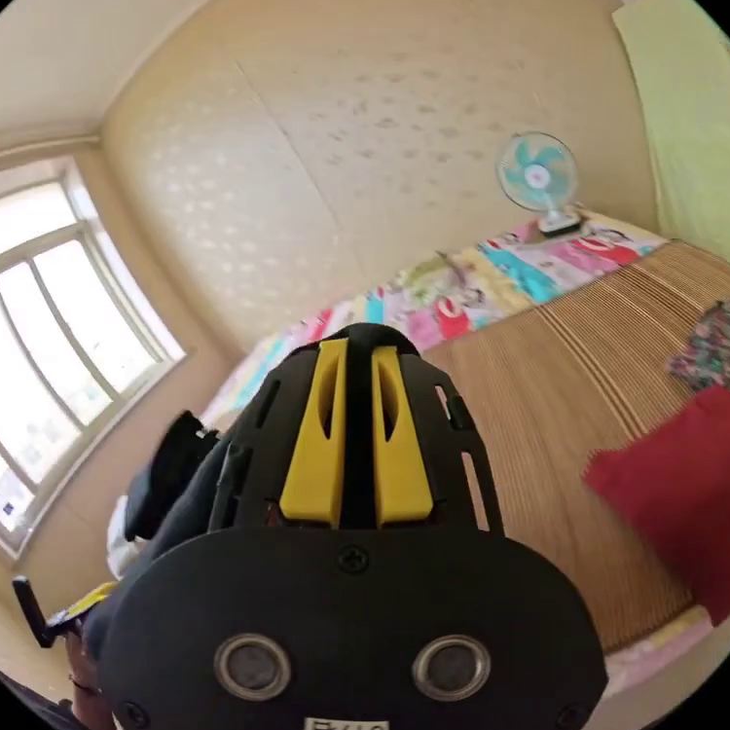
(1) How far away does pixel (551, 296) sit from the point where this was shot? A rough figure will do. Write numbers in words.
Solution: Sixty-four centimetres
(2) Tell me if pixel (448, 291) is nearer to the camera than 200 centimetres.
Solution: Yep
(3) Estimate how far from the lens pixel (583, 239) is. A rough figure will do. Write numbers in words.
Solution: Seventy-five centimetres
